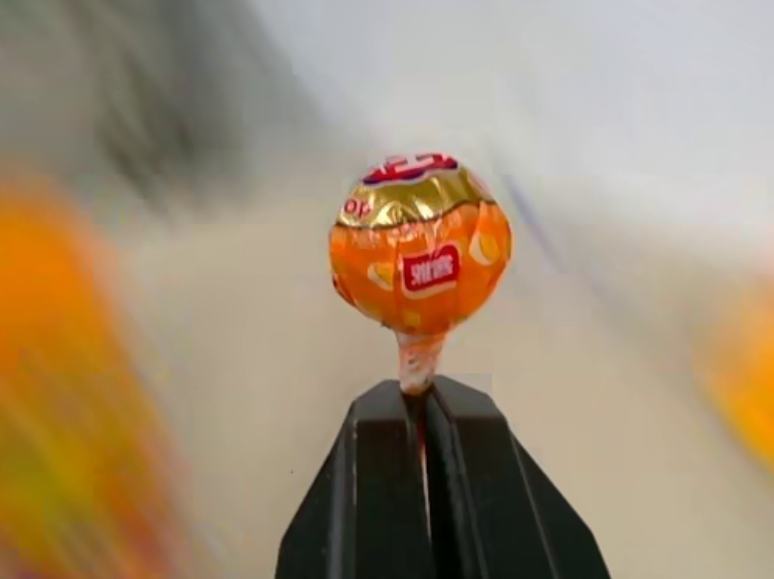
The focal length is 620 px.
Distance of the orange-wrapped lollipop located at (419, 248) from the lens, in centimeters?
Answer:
8.3
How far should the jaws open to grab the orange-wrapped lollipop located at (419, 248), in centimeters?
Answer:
2.4
